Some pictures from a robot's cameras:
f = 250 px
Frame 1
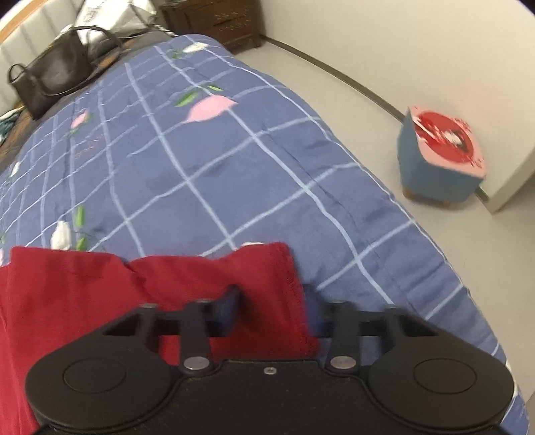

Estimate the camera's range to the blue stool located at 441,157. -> Roughly 0.569 metres from the viewpoint.
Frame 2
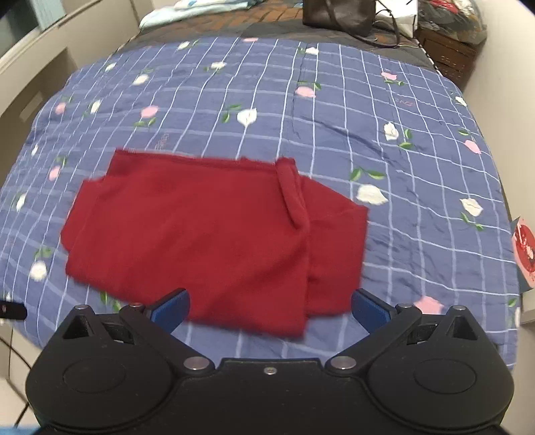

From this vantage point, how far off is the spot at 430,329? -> It's about 0.074 metres away.
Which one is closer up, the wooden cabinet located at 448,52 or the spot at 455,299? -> Going with the spot at 455,299.
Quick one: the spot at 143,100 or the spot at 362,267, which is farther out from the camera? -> Looks like the spot at 143,100.
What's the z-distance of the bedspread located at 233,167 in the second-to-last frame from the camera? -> About 0.211 metres from the camera.
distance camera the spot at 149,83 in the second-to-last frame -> Close to 0.309 metres.
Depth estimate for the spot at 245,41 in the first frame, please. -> I'd say 1.298 metres.
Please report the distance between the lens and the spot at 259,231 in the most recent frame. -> 0.364 metres or so.
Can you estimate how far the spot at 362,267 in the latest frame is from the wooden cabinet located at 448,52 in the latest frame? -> Estimated: 1.826 metres.
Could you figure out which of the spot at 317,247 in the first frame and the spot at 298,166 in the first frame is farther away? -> The spot at 298,166 in the first frame is the more distant one.
